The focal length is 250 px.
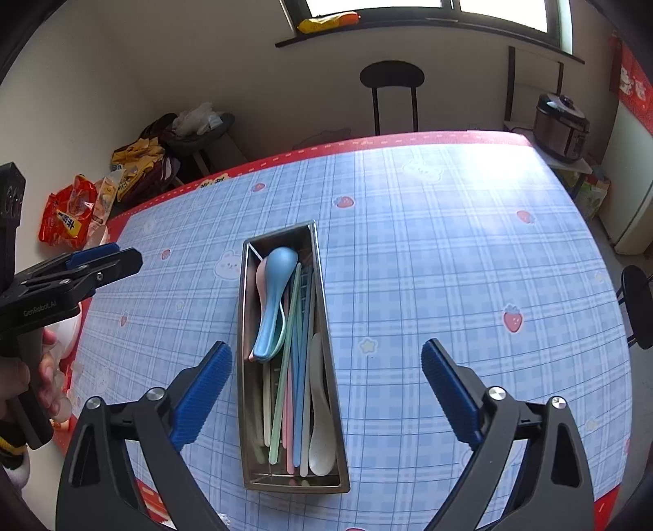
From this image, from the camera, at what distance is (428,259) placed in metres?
0.277

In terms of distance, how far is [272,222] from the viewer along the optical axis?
14.92 inches

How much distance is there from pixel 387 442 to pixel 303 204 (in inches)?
13.35

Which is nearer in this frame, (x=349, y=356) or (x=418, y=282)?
(x=349, y=356)

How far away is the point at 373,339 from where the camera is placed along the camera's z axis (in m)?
0.248

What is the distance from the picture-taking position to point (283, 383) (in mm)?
237

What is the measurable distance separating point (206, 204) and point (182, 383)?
1.546ft

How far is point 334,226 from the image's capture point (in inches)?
13.38

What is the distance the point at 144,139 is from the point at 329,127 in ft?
2.893

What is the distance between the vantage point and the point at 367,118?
1.013 metres

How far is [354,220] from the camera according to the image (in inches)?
13.24

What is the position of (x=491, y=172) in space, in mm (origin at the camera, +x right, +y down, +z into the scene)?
(271, -161, 319)

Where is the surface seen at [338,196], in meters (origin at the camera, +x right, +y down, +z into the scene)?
(0.020, -0.114, 0.371)

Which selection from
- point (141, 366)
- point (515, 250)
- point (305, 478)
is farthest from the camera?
point (141, 366)

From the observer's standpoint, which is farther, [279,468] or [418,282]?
[418,282]

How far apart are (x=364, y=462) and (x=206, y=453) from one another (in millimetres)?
185

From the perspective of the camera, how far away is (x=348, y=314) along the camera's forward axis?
269 mm

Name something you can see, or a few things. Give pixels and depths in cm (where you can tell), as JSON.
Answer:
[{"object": "white spoon", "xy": [319, 409], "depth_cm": 21.1}, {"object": "black chair", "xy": [392, 82], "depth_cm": 72.2}, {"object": "long steel tray", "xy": [323, 327], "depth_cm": 22.6}, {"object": "cluttered stool", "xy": [196, 131], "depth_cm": 85.0}, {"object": "rice cooker", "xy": [561, 127]}, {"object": "blue spoon", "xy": [274, 302], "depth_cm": 26.8}]
